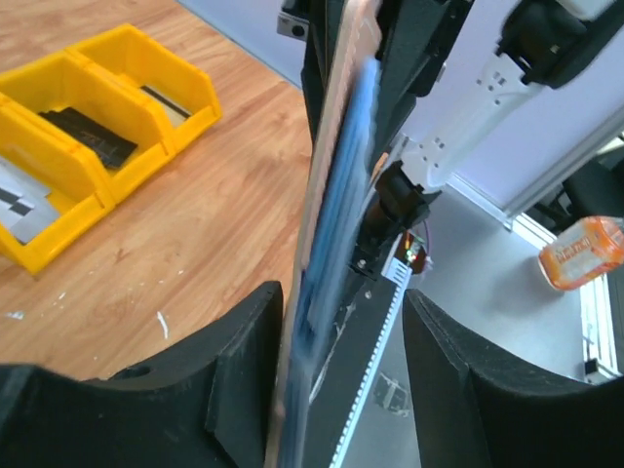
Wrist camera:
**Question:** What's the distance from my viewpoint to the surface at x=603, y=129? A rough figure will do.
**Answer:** Approximately 72 cm.

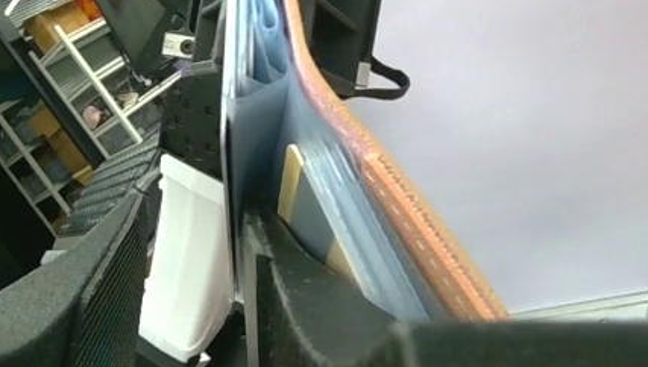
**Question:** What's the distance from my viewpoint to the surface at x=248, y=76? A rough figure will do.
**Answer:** Approximately 13 cm.

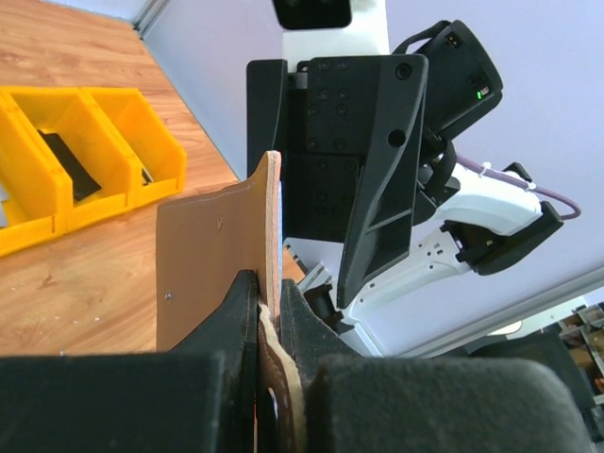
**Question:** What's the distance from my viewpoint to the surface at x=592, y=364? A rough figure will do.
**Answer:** Approximately 477 cm.

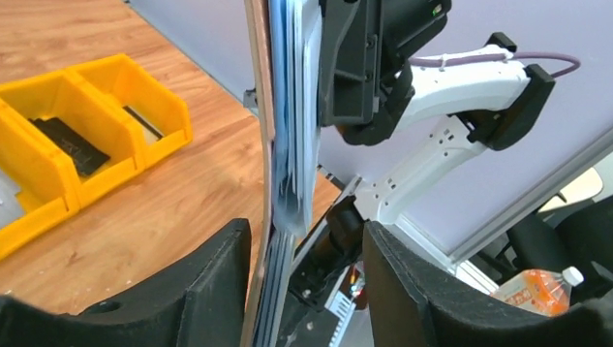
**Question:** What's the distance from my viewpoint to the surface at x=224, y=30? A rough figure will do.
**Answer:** Approximately 97 cm.

